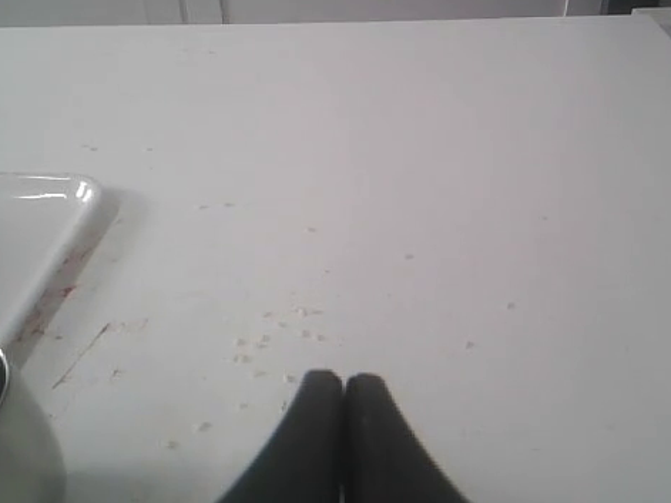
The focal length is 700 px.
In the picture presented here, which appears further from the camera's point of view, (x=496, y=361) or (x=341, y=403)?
(x=496, y=361)

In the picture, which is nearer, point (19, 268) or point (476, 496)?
point (476, 496)

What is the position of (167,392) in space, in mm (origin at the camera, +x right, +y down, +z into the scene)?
(-78, 65, 328)

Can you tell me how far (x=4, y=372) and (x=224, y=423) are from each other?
0.315ft

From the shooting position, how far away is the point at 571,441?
29.7 cm

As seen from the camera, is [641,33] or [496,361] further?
[641,33]

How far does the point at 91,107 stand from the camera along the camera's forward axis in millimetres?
586

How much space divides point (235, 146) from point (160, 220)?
0.325 ft

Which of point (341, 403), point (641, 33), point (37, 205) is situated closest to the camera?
point (341, 403)

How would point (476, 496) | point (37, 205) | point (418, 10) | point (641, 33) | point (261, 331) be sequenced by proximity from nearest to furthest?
point (476, 496)
point (261, 331)
point (37, 205)
point (641, 33)
point (418, 10)

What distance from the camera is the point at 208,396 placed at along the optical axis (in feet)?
1.066

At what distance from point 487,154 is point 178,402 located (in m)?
0.273

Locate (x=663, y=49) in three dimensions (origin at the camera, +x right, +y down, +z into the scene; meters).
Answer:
(0.283, -0.175, 0.604)

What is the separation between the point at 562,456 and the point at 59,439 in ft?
0.701

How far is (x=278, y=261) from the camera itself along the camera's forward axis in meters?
0.401

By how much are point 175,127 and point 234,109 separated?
0.051 m

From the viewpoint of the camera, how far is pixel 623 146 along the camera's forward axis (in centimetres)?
47.8

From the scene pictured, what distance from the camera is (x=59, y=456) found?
283mm

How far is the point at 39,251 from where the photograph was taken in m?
0.428

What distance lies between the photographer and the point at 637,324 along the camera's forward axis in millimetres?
348

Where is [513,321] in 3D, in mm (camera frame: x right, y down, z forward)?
(89, 35, 353)

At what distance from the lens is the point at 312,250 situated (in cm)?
40.7

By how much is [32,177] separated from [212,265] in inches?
6.86
